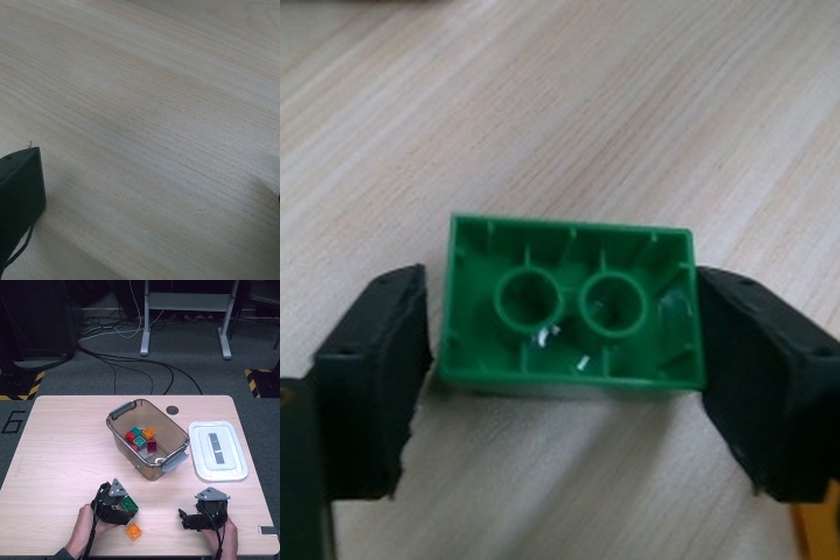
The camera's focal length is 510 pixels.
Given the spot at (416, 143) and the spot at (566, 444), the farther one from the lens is the spot at (416, 143).
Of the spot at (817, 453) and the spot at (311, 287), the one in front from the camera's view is the spot at (817, 453).
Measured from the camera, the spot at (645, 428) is 114 millimeters away.
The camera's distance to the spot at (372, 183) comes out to 125 millimeters.
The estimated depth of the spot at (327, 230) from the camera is 119 millimeters.
